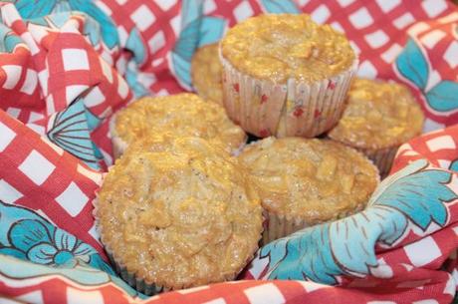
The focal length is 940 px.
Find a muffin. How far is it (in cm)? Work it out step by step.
Pixel: (178, 215)
Endpoints: (97, 201), (260, 227)
Span in the image = √((260 - 97)² + (227 - 201)²) = 165 px
Real span ≈ 7.0 cm
Distance from the camera = focal length · real span / span in the image = 940 · 7.0 / 165 = 39.9 cm
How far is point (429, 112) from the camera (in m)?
0.526
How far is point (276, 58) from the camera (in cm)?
46.4
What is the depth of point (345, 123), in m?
0.509
